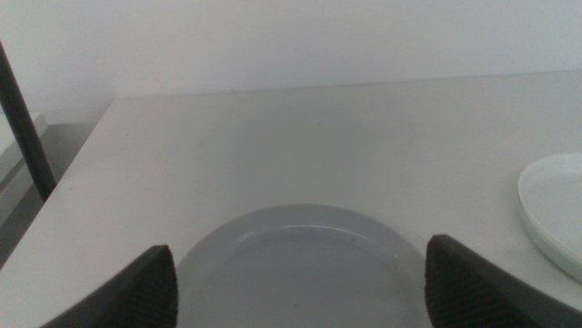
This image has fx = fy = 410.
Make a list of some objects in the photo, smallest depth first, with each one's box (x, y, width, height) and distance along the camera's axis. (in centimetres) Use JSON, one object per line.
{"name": "white plate", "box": [177, 205, 253, 123], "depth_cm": 31.6}
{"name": "black pole", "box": [0, 42, 56, 159], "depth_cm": 38.3}
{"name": "white plate", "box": [518, 154, 64, 128], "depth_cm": 39.0}

